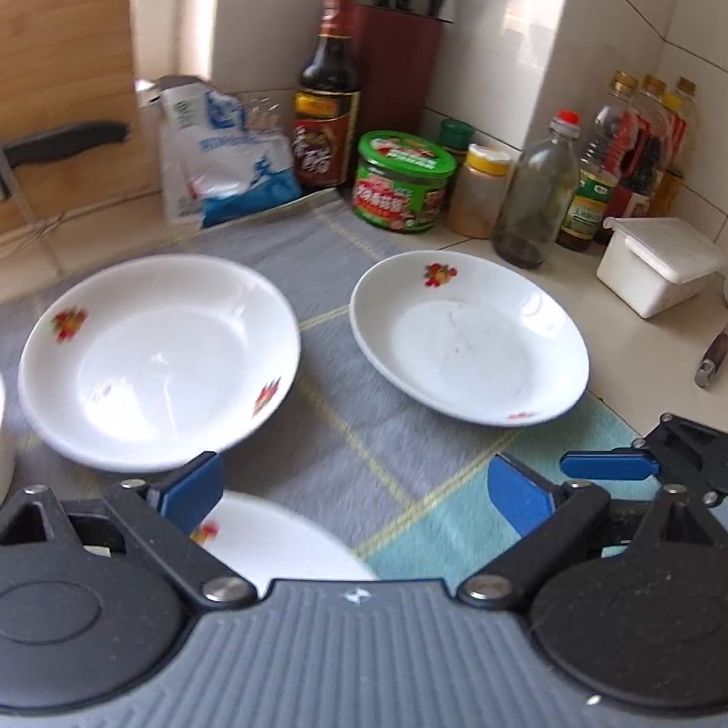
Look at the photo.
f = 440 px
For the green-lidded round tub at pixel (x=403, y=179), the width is 10 centimetres.
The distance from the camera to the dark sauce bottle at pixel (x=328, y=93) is 40 centimetres.
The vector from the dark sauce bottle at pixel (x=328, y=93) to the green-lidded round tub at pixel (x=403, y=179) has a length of 12 centimetres.
